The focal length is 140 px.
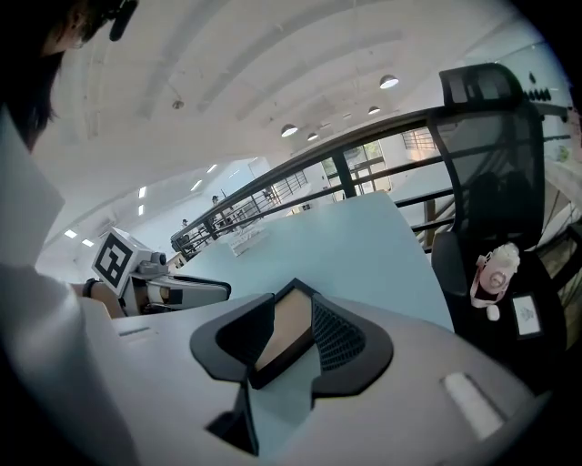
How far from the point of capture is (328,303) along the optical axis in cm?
8.3

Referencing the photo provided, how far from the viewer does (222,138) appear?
324.6 cm

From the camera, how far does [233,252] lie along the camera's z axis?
589 mm

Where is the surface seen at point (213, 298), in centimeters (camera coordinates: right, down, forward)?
(-10.0, 9.3, 15.1)

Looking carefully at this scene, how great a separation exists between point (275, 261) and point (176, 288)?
257mm

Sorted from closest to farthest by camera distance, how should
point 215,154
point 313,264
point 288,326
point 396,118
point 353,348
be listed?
point 353,348, point 288,326, point 313,264, point 396,118, point 215,154

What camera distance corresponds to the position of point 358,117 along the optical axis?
14.038 ft

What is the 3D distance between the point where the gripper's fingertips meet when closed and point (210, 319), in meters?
0.059

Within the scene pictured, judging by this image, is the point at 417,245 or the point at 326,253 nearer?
the point at 417,245

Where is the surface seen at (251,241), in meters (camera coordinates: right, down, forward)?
(-0.162, 0.061, 0.544)

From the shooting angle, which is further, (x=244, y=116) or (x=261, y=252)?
(x=244, y=116)

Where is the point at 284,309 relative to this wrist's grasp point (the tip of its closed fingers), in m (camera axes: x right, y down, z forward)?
(-0.004, 0.081, 0.094)

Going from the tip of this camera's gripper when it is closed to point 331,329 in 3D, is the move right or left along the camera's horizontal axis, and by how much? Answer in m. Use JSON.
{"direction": "right", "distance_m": 0.033}

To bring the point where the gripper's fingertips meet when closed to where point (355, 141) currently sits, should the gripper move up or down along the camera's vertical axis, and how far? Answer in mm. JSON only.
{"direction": "up", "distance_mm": 434}

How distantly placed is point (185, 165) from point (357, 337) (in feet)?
12.805

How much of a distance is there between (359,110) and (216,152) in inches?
211.11

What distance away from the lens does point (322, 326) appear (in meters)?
0.085

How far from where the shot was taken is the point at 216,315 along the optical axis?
0.219 feet

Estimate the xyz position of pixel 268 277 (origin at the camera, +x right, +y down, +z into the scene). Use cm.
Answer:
(-5.4, 12.1, 31.6)

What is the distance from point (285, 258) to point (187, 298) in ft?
0.839

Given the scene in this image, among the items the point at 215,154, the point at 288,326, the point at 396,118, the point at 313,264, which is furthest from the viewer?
the point at 215,154

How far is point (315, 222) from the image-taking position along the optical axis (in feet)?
1.627

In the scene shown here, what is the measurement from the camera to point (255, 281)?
32.0cm

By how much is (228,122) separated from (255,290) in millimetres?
4480

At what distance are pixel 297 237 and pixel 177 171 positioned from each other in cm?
352.8

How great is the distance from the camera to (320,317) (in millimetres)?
87

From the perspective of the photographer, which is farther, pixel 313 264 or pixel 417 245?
pixel 313 264
